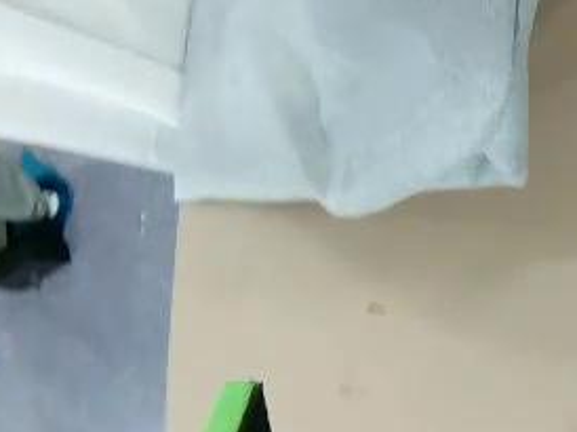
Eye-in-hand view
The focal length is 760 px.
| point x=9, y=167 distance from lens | 2011 mm. |
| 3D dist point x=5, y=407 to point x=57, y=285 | 500 mm. |
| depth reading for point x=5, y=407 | 2255 mm. |
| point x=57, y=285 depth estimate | 2099 mm. |
